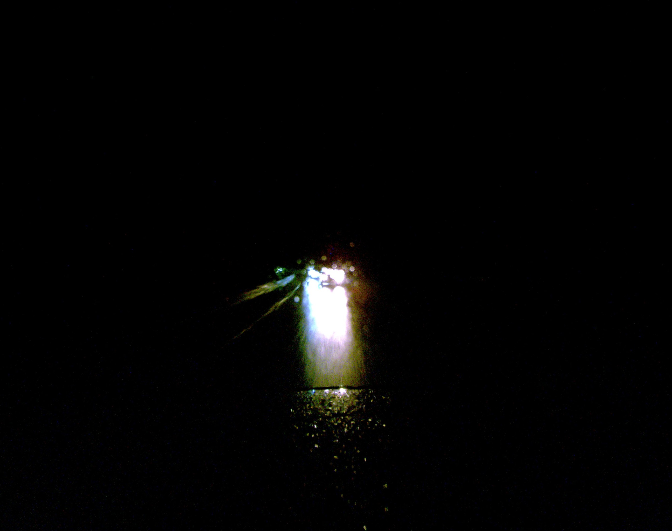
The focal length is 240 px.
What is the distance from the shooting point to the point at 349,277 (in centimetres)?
2967

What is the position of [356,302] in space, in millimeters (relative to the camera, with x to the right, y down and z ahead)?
(877, 1540, 10562)

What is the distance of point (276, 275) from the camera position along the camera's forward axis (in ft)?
88.1

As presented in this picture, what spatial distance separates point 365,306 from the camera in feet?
31.0

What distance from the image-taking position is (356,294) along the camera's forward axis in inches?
521

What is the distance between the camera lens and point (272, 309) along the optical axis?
9295mm

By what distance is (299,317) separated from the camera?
7.92 m

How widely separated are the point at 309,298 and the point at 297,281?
545 inches

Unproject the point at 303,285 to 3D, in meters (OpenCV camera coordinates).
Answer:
(-2.92, 1.51, 20.56)

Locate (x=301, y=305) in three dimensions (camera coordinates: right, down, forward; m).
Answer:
(-1.58, 1.61, 10.28)

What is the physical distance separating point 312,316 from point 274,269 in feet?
67.1

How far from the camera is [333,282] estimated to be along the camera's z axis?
19.1 m

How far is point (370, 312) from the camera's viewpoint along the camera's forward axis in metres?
8.34

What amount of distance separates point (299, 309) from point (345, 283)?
1183 centimetres

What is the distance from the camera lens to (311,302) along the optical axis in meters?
11.0

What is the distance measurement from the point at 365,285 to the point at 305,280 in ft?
34.7
